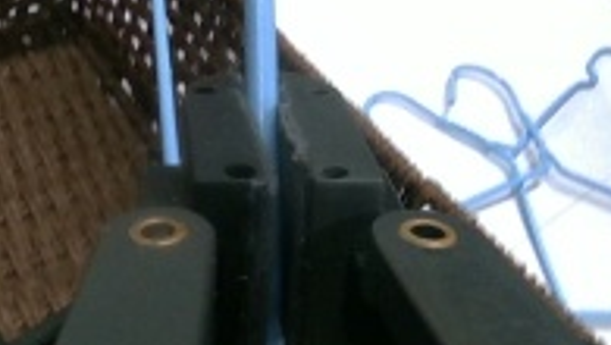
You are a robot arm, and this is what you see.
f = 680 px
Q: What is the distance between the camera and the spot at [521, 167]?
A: 46.0 centimeters.
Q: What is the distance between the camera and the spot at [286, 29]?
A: 46.3 centimeters.
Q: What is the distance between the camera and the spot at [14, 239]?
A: 28.5 centimeters.
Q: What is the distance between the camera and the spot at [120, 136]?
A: 34.5 centimeters.
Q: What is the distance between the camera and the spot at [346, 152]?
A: 9.4 centimeters.
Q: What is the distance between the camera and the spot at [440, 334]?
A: 6.6 centimeters.
